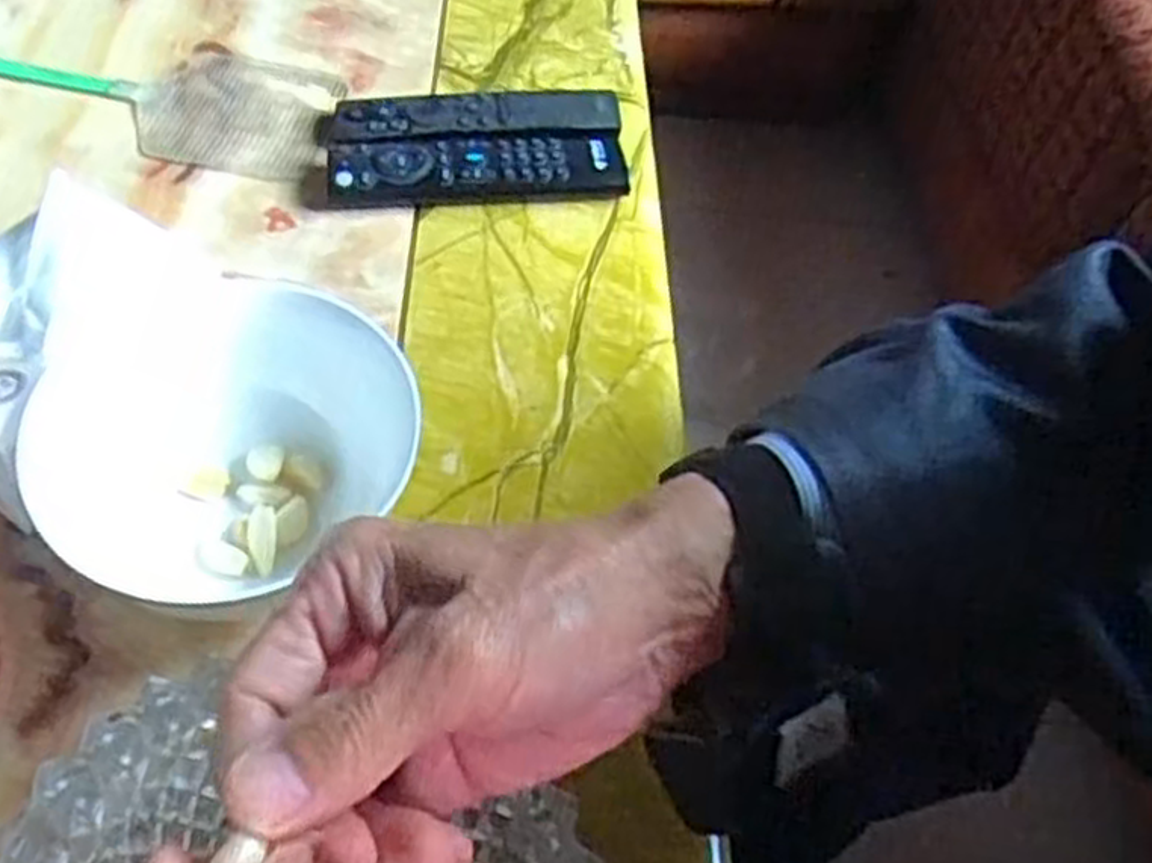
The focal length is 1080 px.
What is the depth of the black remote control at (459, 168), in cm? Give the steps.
Edge pixels: (324, 178), (626, 162)
Actual size across the view ≈ 16.5 cm
Size in pixels = √((626 − 324)² + (178 − 162)²) = 302 px
Distance = focal length × actual size / size in pixels = 1080 × 16.5 / 302 = 59.0 cm
